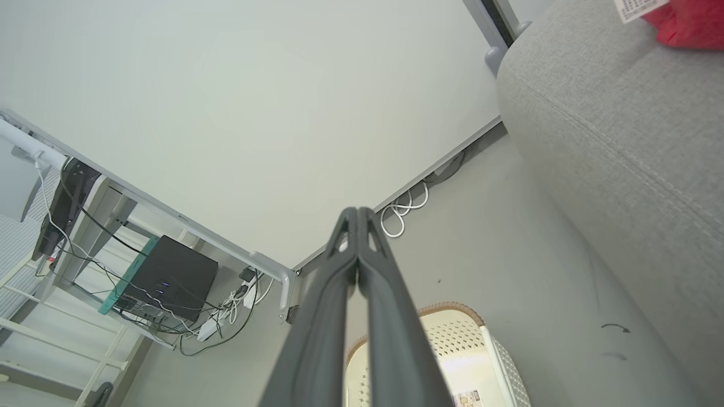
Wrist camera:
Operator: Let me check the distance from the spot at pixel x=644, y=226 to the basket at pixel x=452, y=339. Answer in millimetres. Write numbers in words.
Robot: three hundred eighty-two millimetres
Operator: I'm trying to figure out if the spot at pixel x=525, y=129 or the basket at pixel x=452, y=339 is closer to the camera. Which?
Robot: the spot at pixel x=525, y=129
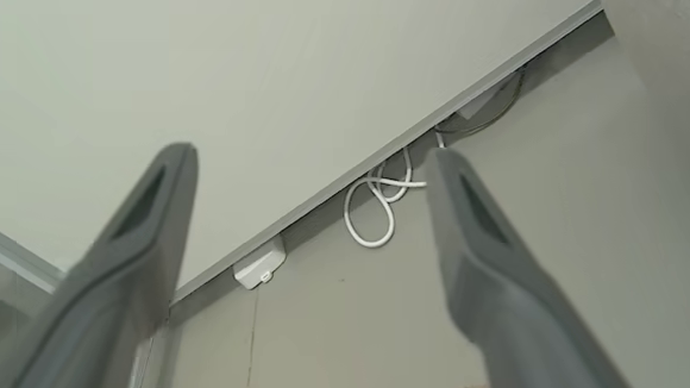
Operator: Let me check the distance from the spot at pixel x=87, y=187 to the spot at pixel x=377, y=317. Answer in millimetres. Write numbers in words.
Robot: four hundred seventy-one millimetres
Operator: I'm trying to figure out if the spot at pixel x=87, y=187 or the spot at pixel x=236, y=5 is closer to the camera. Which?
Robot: the spot at pixel x=236, y=5
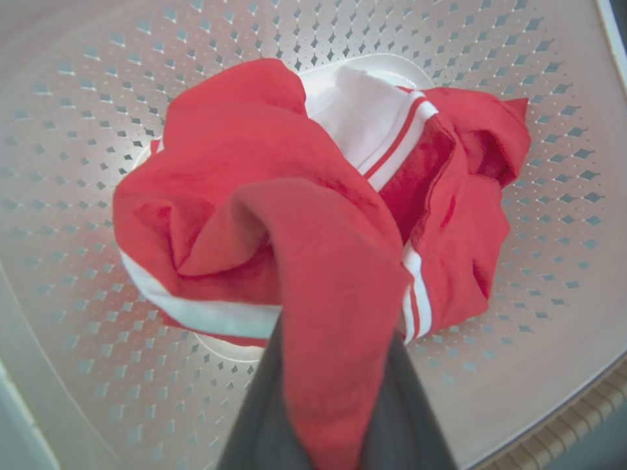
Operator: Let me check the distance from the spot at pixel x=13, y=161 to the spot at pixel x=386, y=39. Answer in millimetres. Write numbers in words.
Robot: two hundred twenty-one millimetres
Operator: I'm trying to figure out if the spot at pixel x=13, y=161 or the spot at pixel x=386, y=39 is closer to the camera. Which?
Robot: the spot at pixel x=13, y=161
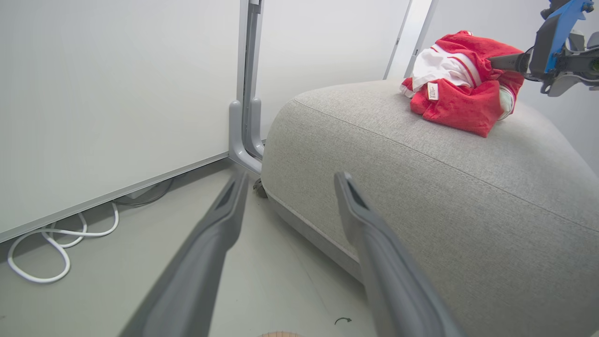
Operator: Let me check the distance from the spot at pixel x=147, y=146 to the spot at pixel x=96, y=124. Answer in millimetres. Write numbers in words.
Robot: one hundred ten millimetres
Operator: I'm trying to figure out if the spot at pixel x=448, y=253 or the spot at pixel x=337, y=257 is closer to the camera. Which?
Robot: the spot at pixel x=448, y=253
